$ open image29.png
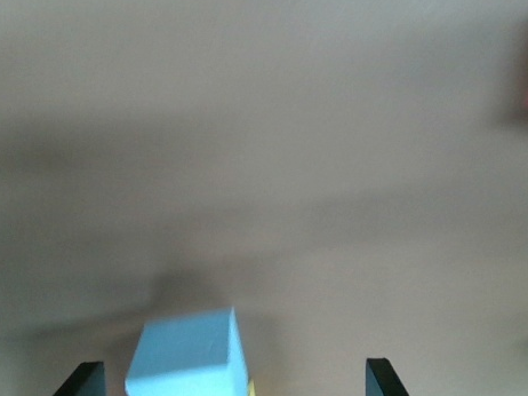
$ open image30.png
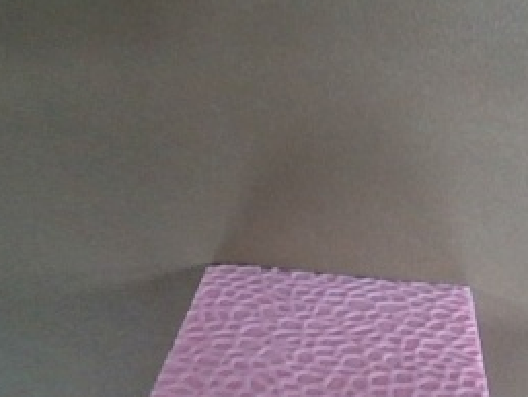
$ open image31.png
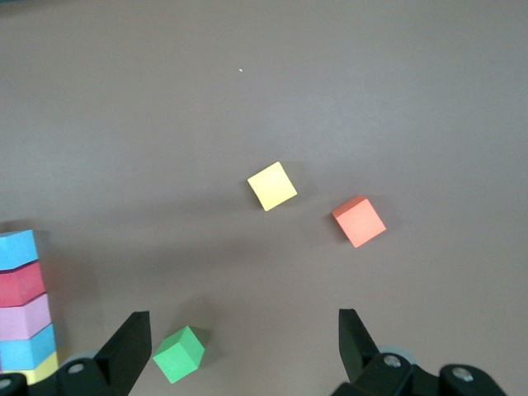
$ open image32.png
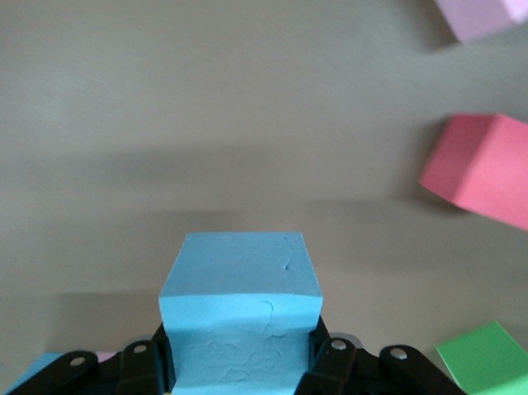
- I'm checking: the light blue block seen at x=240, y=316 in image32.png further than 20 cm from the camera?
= nope
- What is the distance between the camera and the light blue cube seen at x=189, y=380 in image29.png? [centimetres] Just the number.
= 23.2
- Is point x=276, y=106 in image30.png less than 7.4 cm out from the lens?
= nope
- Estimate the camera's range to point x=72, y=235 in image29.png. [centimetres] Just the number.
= 27.6
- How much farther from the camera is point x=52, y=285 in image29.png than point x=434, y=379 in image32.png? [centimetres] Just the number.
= 19.4
